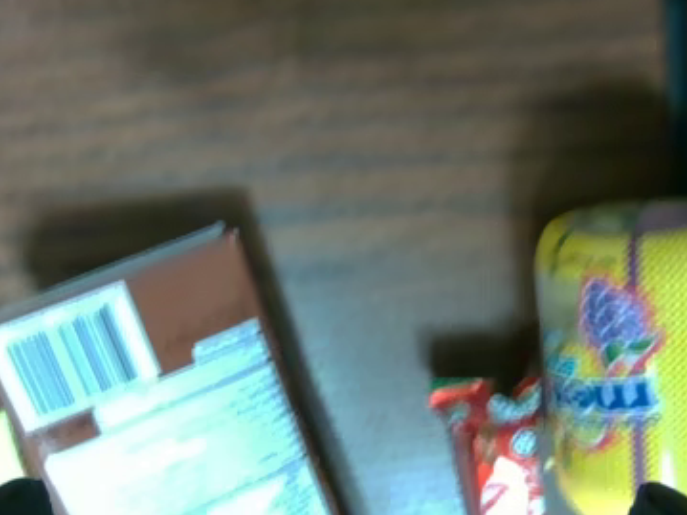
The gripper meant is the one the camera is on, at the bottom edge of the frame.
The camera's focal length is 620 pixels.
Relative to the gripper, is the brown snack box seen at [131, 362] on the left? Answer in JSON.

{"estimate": true}

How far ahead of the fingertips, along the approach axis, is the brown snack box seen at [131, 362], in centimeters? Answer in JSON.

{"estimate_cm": 7.4}

